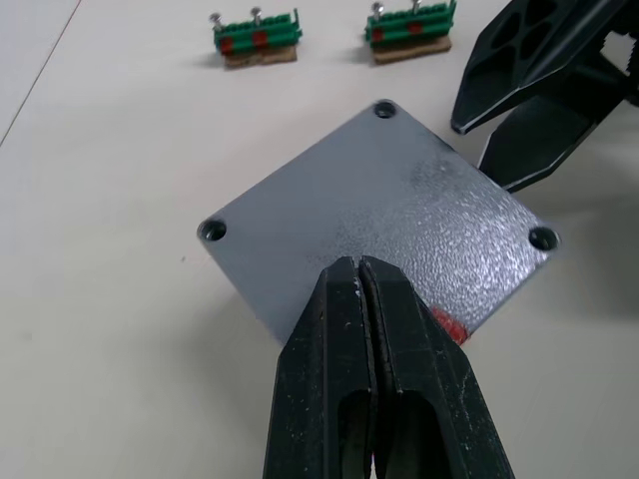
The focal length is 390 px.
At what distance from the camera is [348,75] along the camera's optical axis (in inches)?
8.54

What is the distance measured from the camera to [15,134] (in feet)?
0.694

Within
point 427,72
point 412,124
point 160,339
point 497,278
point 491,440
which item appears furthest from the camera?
point 427,72

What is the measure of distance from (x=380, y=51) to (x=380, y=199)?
139 millimetres

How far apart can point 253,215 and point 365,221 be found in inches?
1.25

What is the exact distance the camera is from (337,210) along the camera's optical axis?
0.111 metres

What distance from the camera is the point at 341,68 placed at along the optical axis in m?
0.220

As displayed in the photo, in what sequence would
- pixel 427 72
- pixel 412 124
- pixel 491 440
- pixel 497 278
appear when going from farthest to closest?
1. pixel 427 72
2. pixel 412 124
3. pixel 497 278
4. pixel 491 440

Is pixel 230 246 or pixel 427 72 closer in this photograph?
pixel 230 246

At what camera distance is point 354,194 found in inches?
4.47

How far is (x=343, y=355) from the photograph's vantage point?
0.062m

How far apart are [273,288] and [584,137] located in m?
0.121

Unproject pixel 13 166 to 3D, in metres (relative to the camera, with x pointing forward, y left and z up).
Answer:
(0.201, 0.160, 0.038)

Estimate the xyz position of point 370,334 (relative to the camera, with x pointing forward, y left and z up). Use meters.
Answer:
(0.070, -0.009, -0.017)

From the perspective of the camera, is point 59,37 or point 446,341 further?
point 59,37

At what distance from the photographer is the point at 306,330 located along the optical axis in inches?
2.81

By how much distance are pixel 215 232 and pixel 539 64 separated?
102mm

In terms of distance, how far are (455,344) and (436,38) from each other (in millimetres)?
203

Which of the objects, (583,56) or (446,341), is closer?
(446,341)

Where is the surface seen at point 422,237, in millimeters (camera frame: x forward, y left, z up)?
(106, -28, 0)

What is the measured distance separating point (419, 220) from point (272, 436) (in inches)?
2.85

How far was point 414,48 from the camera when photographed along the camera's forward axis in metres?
0.216

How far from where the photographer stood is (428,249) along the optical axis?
0.343 ft
